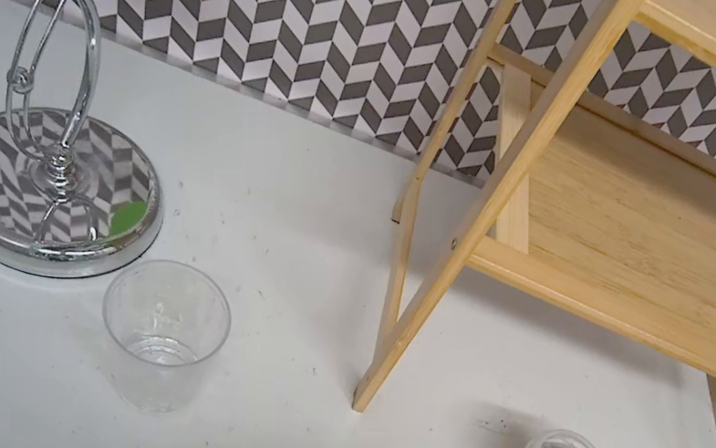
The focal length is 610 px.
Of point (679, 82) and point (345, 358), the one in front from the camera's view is point (345, 358).
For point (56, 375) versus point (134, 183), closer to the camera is point (56, 375).
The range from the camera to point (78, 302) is 438 millimetres.
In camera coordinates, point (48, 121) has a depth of 507 millimetres.
